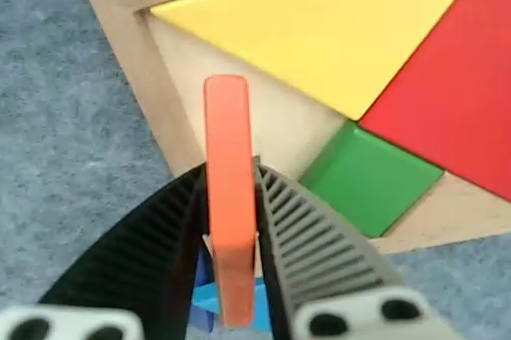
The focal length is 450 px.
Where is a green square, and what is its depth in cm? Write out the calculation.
Location: (365, 175)
Opposite edges: (329, 142), (410, 208)
Size in pixels = √((410 − 329)² + (208 − 142)²) = 104 px
True size ≈ 3.6 cm
Distance from the camera = focal length × true size ÷ size in pixels = 450 × 3.6 ÷ 104 = 15.6 cm
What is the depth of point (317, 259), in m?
0.090
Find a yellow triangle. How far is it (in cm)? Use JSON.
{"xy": [325, 30], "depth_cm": 12.2}
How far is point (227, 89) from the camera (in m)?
0.102
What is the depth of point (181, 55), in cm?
13.4
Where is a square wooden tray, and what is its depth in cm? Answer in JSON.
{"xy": [125, 39], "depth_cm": 12.7}
